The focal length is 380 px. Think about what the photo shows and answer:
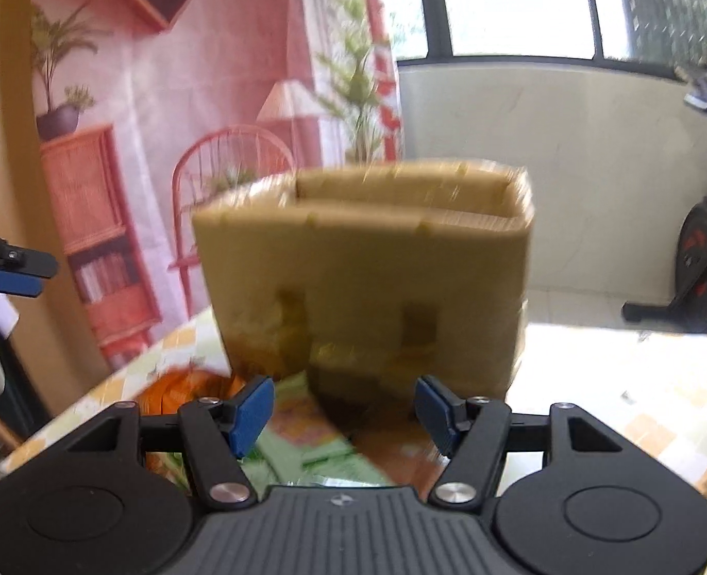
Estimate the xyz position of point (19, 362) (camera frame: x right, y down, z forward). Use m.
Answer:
(-1.027, 0.234, 0.834)

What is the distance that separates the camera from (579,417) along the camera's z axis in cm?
7.6

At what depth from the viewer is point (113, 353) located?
939mm

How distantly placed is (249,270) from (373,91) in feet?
3.92

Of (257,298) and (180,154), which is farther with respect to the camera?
(180,154)

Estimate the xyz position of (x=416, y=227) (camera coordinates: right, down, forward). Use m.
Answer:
(0.042, -0.039, 0.250)

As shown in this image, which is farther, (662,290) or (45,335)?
(662,290)

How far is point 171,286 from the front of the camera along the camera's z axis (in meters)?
1.02

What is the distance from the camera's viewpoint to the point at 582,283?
1546 millimetres

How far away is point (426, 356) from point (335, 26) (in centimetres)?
126.2

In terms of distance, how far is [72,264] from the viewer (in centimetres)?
81.5

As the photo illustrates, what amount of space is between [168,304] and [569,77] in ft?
5.53

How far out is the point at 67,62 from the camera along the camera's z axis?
0.65 m

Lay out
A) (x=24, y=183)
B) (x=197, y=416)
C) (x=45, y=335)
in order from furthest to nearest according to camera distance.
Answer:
(x=45, y=335) > (x=24, y=183) > (x=197, y=416)

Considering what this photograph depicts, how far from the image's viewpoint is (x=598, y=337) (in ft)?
1.49

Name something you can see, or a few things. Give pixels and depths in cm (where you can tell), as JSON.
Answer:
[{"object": "checked tablecloth", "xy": [654, 410], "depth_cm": 31.0}, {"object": "open-topped cardboard box", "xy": [370, 276], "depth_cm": 28.2}, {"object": "orange snack bag", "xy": [185, 392]}, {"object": "green snack bag", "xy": [303, 441], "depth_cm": 24.3}]

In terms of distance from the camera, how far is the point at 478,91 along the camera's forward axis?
139.7cm

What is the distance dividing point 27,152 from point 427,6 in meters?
1.71
